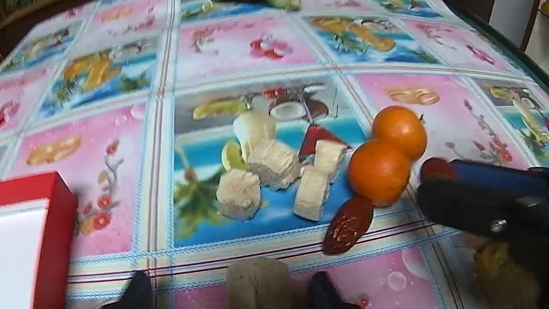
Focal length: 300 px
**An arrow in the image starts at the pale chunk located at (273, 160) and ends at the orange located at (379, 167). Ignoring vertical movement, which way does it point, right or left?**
Right.

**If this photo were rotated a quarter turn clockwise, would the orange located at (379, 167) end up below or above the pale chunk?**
Below.

